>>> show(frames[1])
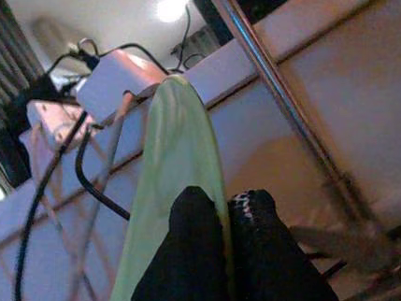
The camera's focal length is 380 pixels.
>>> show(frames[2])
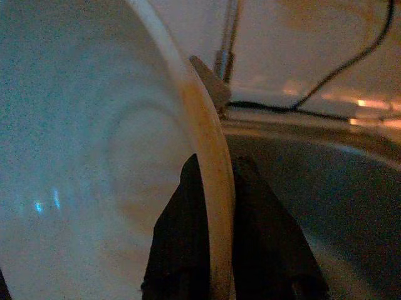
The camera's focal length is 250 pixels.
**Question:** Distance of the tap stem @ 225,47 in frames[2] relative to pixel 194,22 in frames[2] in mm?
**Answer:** Roughly 54 millimetres

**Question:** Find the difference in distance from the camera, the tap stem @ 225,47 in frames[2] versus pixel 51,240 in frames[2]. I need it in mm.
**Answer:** Roughly 205 millimetres

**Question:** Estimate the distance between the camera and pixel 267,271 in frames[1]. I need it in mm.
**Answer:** Roughly 65 millimetres

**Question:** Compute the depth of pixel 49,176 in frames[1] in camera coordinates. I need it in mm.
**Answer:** Roughly 366 millimetres

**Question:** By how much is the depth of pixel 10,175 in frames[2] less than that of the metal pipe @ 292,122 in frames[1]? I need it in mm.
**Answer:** 163 millimetres

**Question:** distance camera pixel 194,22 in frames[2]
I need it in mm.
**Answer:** Roughly 350 millimetres

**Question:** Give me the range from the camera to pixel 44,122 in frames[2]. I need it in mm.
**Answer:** Roughly 145 millimetres

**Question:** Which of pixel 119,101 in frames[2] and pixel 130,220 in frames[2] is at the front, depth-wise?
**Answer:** Pixel 119,101 in frames[2]

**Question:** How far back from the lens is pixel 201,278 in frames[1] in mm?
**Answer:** Roughly 62 millimetres

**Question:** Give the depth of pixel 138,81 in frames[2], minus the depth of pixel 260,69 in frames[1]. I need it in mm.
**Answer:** -197 millimetres

